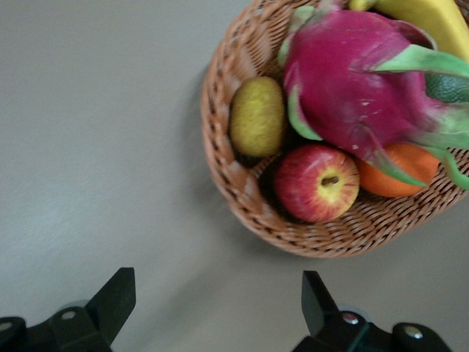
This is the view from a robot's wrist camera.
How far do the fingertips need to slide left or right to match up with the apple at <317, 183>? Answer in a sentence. To line the gripper up with the apple at <317, 183>, it needs to move 77 millimeters to the right.
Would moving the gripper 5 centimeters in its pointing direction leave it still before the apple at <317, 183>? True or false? true
